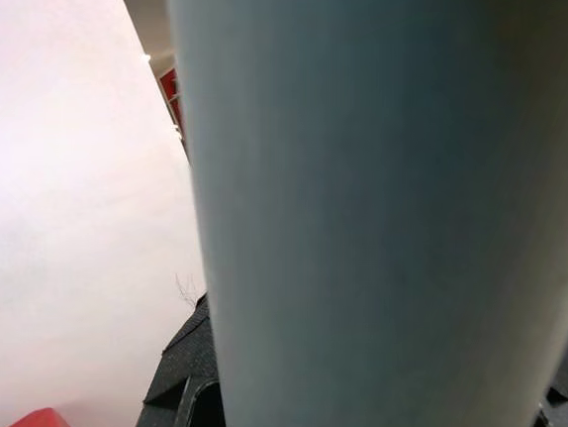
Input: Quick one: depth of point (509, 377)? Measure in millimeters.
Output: 53 millimeters
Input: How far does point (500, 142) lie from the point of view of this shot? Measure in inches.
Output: 1.5 inches
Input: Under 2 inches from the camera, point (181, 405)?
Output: no
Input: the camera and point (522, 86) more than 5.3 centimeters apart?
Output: no
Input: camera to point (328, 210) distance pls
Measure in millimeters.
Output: 44 millimeters
